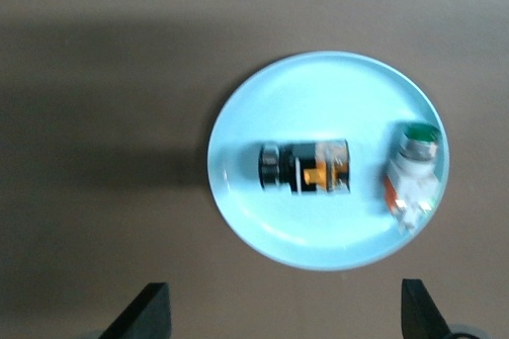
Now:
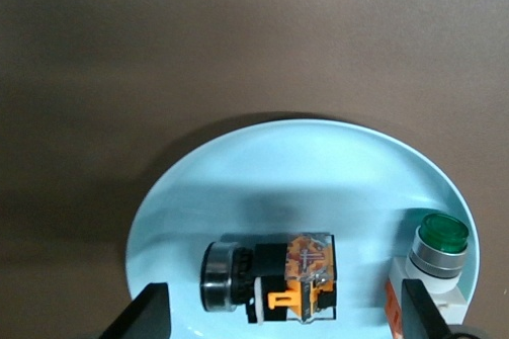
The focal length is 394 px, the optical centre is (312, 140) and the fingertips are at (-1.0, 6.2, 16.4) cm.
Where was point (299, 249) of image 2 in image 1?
[323, 148]
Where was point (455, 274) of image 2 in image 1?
[430, 160]
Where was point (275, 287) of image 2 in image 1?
[309, 165]
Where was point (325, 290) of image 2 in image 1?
[342, 172]
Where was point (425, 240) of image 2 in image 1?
[409, 137]
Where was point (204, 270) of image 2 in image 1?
[261, 162]
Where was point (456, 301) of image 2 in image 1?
[432, 180]
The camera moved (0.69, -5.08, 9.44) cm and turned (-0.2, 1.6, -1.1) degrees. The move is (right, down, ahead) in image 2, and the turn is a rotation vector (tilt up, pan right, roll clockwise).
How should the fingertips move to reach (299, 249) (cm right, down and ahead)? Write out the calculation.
Match in image 1: (323, 148)
Lens distortion: small
With the camera's turn undone = (323, 148) rotated by (0.2, -1.6, 1.1) degrees = (312, 147)
Parallax in y = 147 − 249 = -102 px
Pixels from centre = 147 − 140 = 7 px
Depth = (focal length × move down − pixels from centre × move ahead) / parallax = (394 × (-5.08) − 7 × 9.44) / (-102) = (-2001.52 − 66.08) / (-102) = -2067.6 / (-102) = 20.3 cm
Right of the camera = (x − centre x) × depth / focal length = (299 − 312) × 20.3 / 394 = -0.7 cm
Down from the camera = (y − centre y) × depth / focal length = (249 − 140) × 20.3 / 394 = 5.6 cm
From the fingertips = (right, down, depth) − fingertips = (-0.7, 5.6, 20.3) − (-1.0, 6.2, 16.4) = (0.3, -0.6, 3.9) cm
Would the fingertips close on that exact spot? no
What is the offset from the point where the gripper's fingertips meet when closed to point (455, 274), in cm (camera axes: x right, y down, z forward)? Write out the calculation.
Match in image 1: (430, 160)
Lens distortion: small
With the camera's turn undone = (430, 160) rotated by (0.2, -1.6, 1.1) degrees = (418, 161)
Parallax in y = 161 − 274 = -113 px
Pixels from centre = 161 − 140 = 21 px
Depth = (focal length × move down − pixels from centre × move ahead) / parallax = (394 × (-5.08) − 21 × 9.44) / (-113) = (-2001.52 − 198.24) / (-113) = -2199.76 / (-113) = 19.5 cm
Right of the camera = (x − centre x) × depth / focal length = (455 − 312) × 19.5 / 394 = 7.1 cm
Down from the camera = (y − centre y) × depth / focal length = (274 − 140) × 19.5 / 394 = 6.6 cm
From the fingertips = (right, down, depth) − fingertips = (7.1, 6.6, 19.5) − (-1.0, 6.2, 16.4) = (8.1, 0.4, 3.1) cm
Would the fingertips close on that exact spot? no
